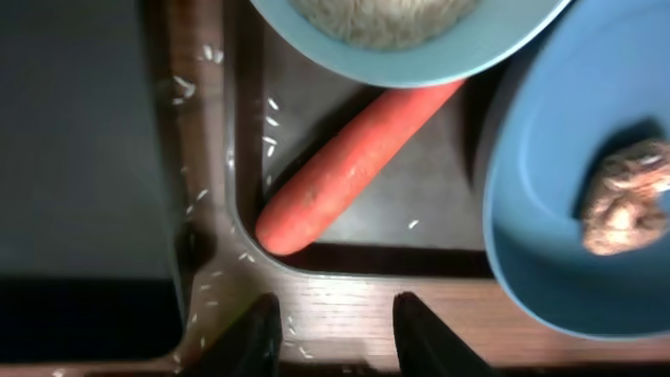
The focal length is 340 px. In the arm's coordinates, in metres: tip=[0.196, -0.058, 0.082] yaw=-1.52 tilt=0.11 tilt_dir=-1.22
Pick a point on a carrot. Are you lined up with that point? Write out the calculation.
Carrot: pixel (315, 197)
Where the gripper would land: (320, 204)
Offset right in the picture ≈ -0.002 m
Offset up in the picture ≈ 0.003 m
Picture right, in the arm's axes = (cos(yaw), sin(yaw)) = (cos(-1.52), sin(-1.52)) = (0.051, -0.999)
Picture up, in the arm's axes = (-sin(yaw), cos(yaw)) = (0.999, 0.051)
Move = offset right × picture right + offset up × picture up = -0.002 × (0.051, -0.999) + 0.003 × (0.999, 0.051) = (0.003, 0.002) m
Goal = tip + move = (0.196, -0.058) + (0.003, 0.002) = (0.199, -0.056) m
Distance to move = √(0.003² + 0.002²) = 0.004 m
Lined up (within 0.02 m)? 0.004 < 0.02, so yes
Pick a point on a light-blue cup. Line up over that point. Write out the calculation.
Light-blue cup: pixel (504, 24)
Where the gripper would land: (320, 204)
Offset right in the picture ≈ 0.063 m
Offset up in the picture ≈ 0.075 m
Picture right, in the arm's axes = (cos(yaw), sin(yaw)) = (cos(-1.52), sin(-1.52)) = (0.051, -0.999)
Picture up, in the arm's axes = (-sin(yaw), cos(yaw)) = (0.999, 0.051)
Move = offset right × picture right + offset up × picture up = 0.063 × (0.051, -0.999) + 0.075 × (0.999, 0.051) = (0.078, -0.059) m
Goal = tip + move = (0.196, -0.058) + (0.078, -0.059) = (0.274, -0.117) m
Distance to move = √(0.078² + (-0.059)²) = 0.098 m
Lined up before the move (within 0.02 m)? 0.098 ≥ 0.02, so no
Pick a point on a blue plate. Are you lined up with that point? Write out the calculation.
Blue plate: pixel (587, 85)
Where the gripper would land: (320, 204)
Offset right in the picture ≈ 0.132 m
Offset up in the picture ≈ 0.050 m
Picture right, in the arm's axes = (cos(yaw), sin(yaw)) = (cos(-1.52), sin(-1.52)) = (0.051, -0.999)
Picture up, in the arm's axes = (-sin(yaw), cos(yaw)) = (0.999, 0.051)
Move = offset right × picture right + offset up × picture up = 0.132 × (0.051, -0.999) + 0.050 × (0.999, 0.051) = (0.057, -0.129) m
Goal = tip + move = (0.196, -0.058) + (0.057, -0.129) = (0.253, -0.187) m
Distance to move = √(0.057² + (-0.129)²) = 0.141 m
Lined up (within 0.02 m)? 0.141 ≥ 0.02, so no
